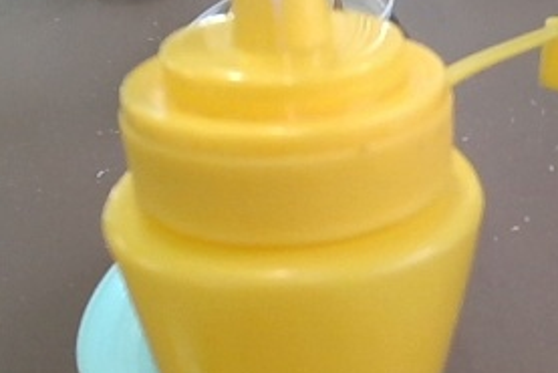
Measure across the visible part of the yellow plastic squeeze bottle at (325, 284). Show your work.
Real span: about 4.3 cm
Endpoints: (106, 211), (451, 327)
Apparent span = sqrt((451 - 106)^2 + (327 - 211)^2) = 364 px
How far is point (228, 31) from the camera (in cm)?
8.5
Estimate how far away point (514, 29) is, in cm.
59.8
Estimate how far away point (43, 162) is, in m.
0.635
